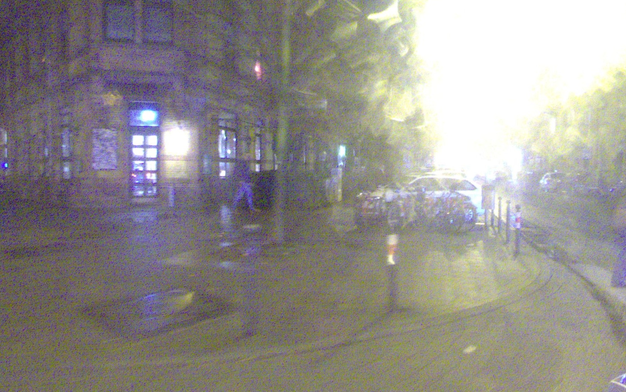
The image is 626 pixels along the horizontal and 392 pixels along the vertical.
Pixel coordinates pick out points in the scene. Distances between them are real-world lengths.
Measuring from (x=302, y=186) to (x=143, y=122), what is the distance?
6191 millimetres

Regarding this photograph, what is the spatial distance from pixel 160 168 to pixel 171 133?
1.27 metres

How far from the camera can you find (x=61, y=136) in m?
16.2

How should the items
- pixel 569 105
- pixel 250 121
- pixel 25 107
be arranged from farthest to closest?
1. pixel 569 105
2. pixel 25 107
3. pixel 250 121

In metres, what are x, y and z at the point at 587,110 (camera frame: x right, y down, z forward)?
(23.43, -7.06, 35.98)

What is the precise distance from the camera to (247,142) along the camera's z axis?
1857 cm

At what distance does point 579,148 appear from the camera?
38163 millimetres

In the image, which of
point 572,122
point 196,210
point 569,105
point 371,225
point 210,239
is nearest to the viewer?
point 210,239

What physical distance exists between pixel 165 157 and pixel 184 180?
103cm

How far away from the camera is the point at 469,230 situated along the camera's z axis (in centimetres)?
1062

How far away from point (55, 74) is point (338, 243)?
1424 centimetres

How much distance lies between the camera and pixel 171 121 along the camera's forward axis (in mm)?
14500

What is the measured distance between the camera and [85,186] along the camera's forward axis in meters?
13.8

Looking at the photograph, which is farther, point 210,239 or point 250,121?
point 250,121

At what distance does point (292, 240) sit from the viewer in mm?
8371

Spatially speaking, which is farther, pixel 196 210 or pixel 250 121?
pixel 250 121

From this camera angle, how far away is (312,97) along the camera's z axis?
14919 millimetres

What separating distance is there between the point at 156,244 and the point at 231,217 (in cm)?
394

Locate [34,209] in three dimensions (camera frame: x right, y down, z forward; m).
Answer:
(-9.29, 0.43, 13.34)

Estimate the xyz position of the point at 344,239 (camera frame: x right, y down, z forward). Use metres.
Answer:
(0.64, 0.86, 8.64)

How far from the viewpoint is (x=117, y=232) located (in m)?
8.99

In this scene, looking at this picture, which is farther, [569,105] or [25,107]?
[569,105]

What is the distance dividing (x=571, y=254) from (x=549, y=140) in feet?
155
